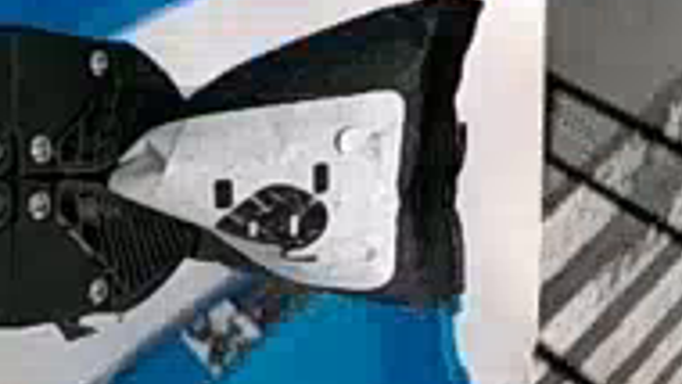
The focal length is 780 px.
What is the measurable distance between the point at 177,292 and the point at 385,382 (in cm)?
28.1

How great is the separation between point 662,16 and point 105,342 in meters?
2.41

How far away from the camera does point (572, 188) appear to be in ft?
8.71

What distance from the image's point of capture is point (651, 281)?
388.4 cm

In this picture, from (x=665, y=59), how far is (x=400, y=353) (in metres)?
2.35

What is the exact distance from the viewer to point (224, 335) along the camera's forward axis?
454mm

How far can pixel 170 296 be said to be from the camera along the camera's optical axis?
46.2 centimetres

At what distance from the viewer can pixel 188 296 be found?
470 mm

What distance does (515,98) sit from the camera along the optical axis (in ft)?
1.98

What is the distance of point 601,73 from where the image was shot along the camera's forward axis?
236.1cm

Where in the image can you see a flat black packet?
[439, 156]

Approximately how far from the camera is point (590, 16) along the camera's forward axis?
84.27 inches

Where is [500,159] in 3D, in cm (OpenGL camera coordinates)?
(13.4, 2.7, -63.7)

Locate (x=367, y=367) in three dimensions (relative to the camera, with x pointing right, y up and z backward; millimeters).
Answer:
(25, -150, -670)
